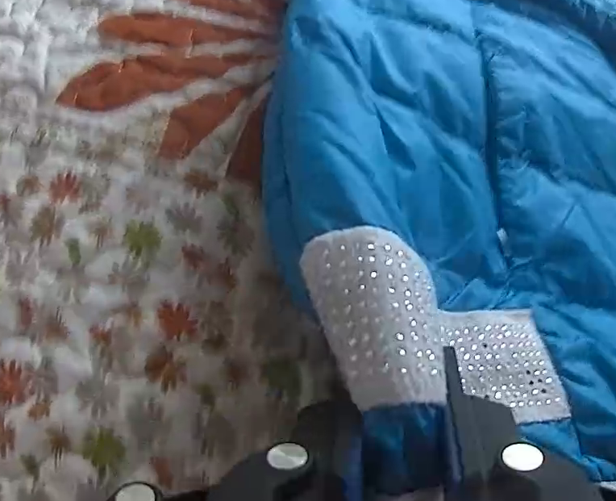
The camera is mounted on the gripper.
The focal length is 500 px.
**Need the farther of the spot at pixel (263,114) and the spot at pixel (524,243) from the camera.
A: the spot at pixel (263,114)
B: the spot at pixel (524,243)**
A

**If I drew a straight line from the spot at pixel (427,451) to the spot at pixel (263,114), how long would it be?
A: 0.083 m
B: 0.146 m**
B

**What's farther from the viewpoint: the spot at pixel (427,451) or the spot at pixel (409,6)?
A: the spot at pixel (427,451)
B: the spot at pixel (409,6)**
B

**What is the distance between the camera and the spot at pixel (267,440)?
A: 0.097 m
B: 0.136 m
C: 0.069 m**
B

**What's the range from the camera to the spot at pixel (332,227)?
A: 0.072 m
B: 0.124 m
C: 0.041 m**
B

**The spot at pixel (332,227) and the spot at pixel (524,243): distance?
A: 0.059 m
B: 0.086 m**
B

